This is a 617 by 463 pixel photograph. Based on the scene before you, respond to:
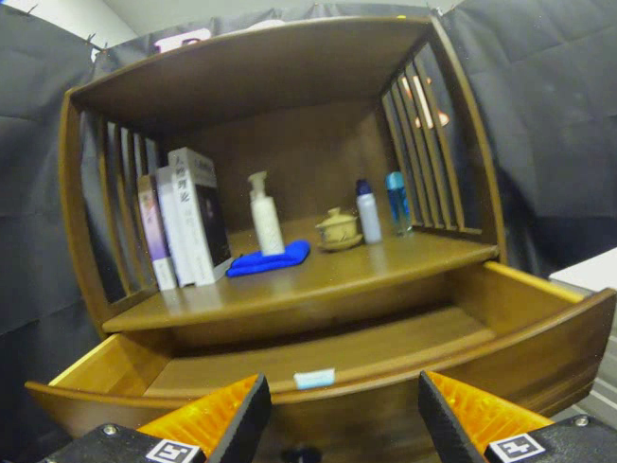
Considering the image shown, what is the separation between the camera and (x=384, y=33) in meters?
0.362

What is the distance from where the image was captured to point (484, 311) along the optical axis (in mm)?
346

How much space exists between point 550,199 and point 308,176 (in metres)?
0.921

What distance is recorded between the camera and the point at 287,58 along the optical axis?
1.365 ft

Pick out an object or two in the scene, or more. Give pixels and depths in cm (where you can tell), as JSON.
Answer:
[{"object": "wooden cabinet", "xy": [283, 206]}, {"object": "countertop", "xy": [310, 282], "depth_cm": 39.1}]

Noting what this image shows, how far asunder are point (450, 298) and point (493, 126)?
104.2cm

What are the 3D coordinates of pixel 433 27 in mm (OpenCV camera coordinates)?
(171, -348, 330)

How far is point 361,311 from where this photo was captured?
1.547 ft

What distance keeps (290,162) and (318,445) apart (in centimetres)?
62.8

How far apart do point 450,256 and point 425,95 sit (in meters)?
0.301

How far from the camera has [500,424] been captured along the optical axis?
0.071 meters

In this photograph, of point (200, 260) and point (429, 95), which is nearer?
point (429, 95)

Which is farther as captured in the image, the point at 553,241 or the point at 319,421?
the point at 553,241

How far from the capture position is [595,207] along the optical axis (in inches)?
27.57

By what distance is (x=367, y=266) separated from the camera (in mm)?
414

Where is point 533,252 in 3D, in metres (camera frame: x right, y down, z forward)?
(0.916, 0.086, 1.029)

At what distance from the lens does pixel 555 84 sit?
73.8 centimetres

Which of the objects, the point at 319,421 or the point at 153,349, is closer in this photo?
the point at 319,421
